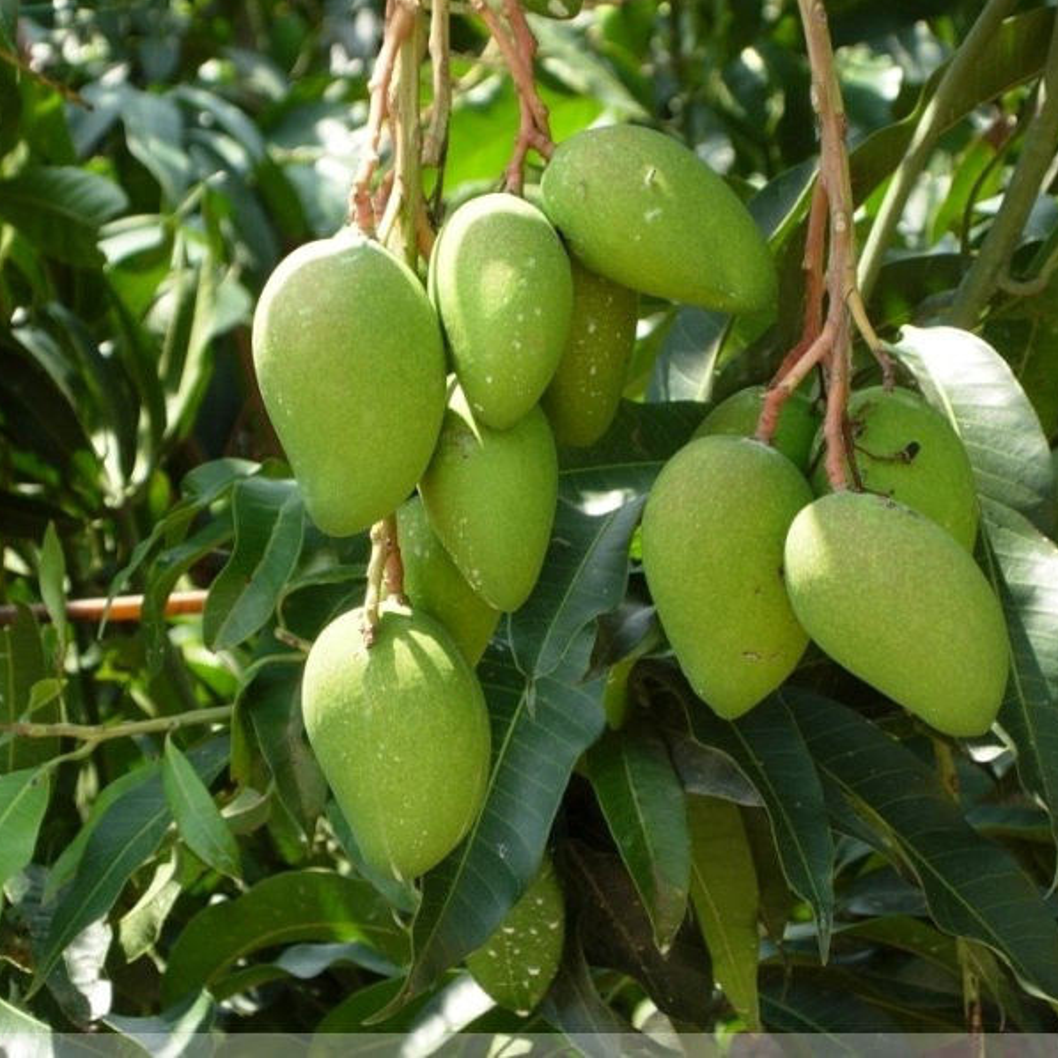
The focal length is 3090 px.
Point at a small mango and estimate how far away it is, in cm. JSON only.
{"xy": [351, 376], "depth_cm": 92.5}
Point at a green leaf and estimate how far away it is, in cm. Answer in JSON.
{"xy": [509, 810], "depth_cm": 112.1}
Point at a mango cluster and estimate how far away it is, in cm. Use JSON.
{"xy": [472, 438], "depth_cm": 96.4}
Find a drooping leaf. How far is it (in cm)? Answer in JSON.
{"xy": [1042, 667], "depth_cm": 106.2}
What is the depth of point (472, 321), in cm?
94.0
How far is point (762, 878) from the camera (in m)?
1.22
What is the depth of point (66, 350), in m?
1.73
